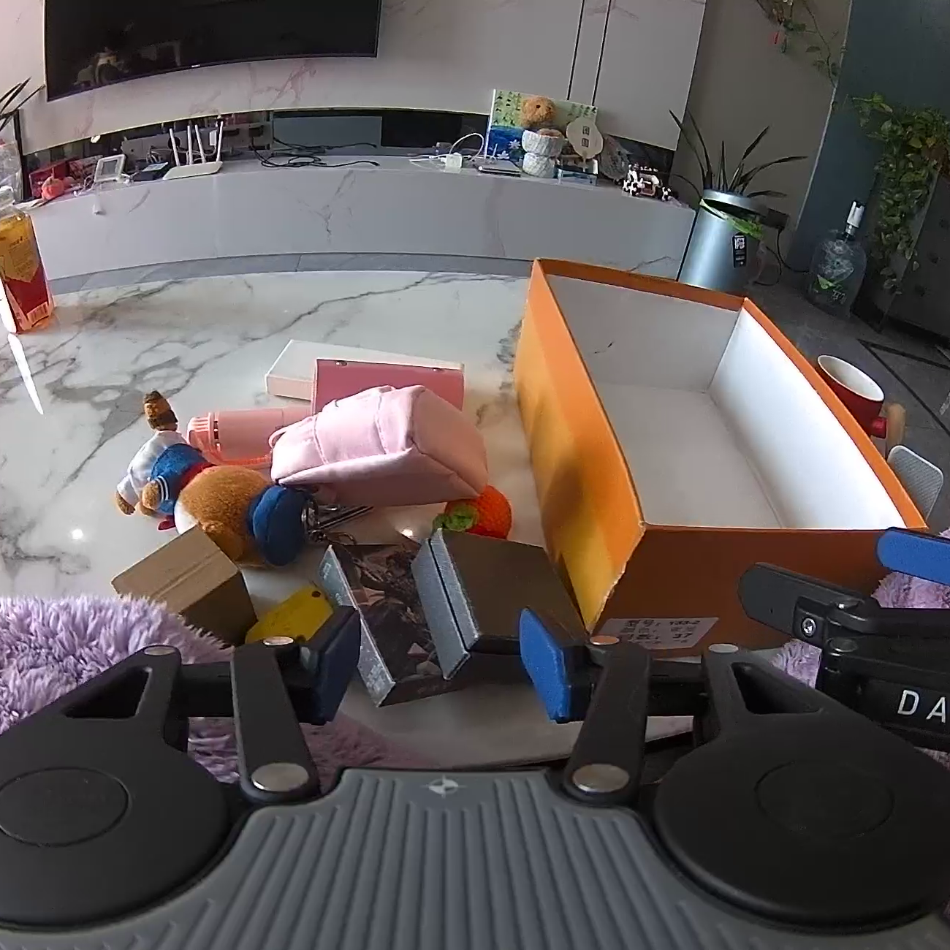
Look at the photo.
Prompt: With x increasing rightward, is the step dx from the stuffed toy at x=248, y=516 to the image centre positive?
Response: Yes.

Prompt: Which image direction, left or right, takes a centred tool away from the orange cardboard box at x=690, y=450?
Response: Left.

